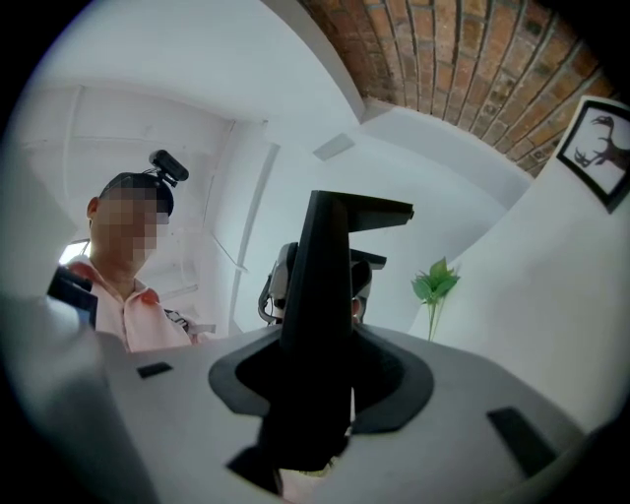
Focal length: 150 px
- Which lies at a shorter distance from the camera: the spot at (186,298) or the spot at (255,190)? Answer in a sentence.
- That's the spot at (255,190).
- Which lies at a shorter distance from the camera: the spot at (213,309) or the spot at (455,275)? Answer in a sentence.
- That's the spot at (455,275).
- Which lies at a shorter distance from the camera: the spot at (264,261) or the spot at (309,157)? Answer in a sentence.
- That's the spot at (309,157).
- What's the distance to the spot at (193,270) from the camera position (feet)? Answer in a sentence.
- I'd estimate 7.7 feet.
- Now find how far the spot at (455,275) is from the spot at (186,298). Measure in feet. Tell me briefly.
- 13.4 feet
